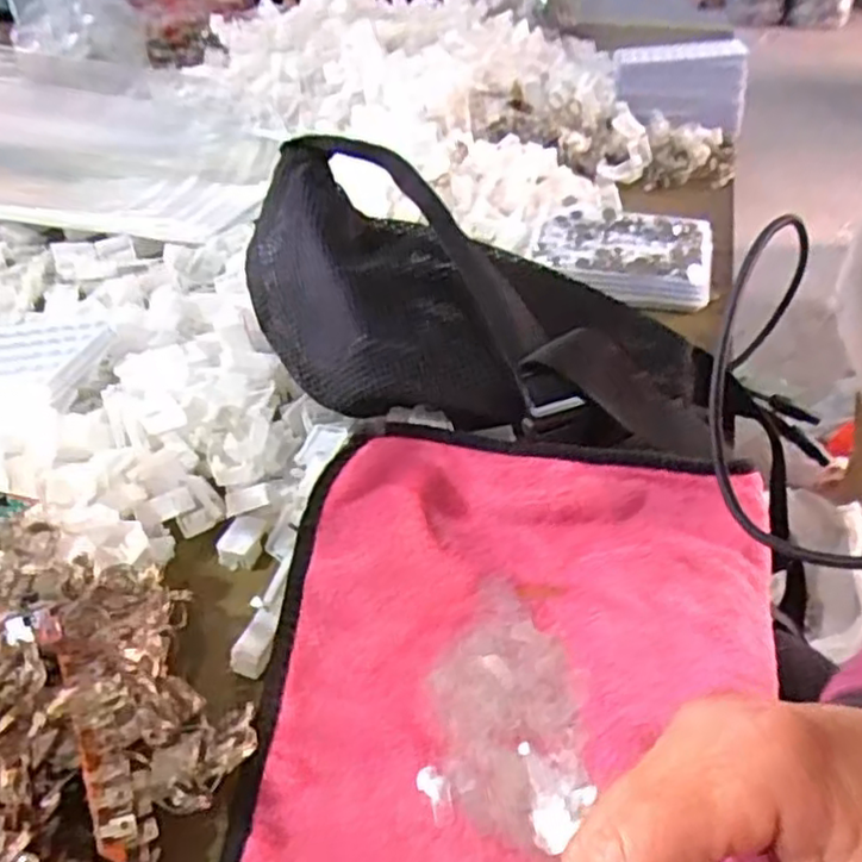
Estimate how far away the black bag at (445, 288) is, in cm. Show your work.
Endpoints: (271, 177), (709, 456)
Physical size ≈ 29.1 cm
Size in pixels = √((709 − 271)² + (456 − 177)²) = 519 px
Focal length ≈ 810 px
Distance from the camera = focal length × physical size ÷ size in pixels = 810 × 29.1 ÷ 519 = 45.4 cm
